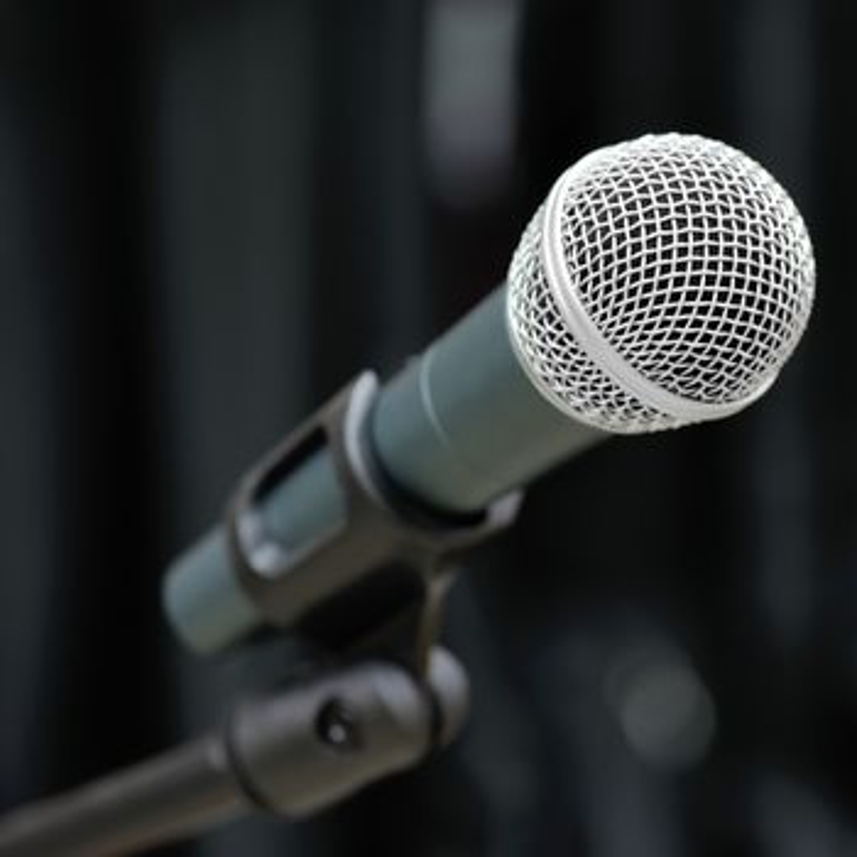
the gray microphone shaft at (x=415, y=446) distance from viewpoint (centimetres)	52.2
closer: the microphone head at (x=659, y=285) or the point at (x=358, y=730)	microphone head at (x=659, y=285)
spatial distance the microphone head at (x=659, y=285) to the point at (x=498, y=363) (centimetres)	3.6
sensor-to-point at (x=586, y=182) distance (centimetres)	48.2
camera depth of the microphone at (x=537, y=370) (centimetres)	48.1
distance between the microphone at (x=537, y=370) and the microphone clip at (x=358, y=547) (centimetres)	8.0
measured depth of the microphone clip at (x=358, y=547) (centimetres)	54.4
